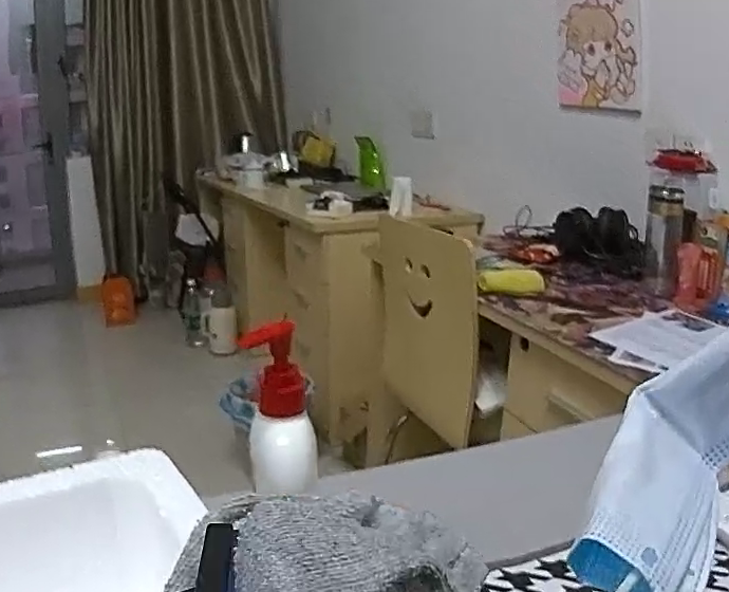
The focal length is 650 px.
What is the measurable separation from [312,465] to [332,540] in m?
0.268

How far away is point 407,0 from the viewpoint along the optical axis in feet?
7.624

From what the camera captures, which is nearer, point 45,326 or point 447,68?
point 447,68

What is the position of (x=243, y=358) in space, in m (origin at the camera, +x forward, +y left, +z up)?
(2.777, 0.522, -0.271)

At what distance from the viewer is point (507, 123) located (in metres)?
1.914

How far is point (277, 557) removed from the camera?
0.094 m

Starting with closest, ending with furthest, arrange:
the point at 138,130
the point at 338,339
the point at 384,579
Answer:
the point at 384,579, the point at 338,339, the point at 138,130

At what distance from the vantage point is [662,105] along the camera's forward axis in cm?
135.8

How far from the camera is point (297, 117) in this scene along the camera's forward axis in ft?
11.664

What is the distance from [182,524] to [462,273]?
948mm

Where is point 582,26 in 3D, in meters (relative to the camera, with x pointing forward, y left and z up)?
(1.542, -0.587, 0.707)

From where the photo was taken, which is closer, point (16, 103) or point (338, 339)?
point (338, 339)

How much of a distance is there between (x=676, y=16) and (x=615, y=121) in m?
0.327

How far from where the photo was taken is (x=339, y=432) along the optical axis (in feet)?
6.606

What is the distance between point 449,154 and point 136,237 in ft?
6.898

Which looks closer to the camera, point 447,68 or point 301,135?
point 447,68

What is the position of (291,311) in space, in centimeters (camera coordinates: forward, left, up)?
(219.9, 24.8, -5.2)

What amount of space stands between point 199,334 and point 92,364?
51.7cm

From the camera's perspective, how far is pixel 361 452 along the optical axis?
1.945 metres

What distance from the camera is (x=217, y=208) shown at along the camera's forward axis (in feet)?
10.585

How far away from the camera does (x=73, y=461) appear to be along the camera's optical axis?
1.895 metres

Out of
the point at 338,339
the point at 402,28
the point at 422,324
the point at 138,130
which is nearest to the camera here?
the point at 422,324

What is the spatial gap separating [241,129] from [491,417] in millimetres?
2953
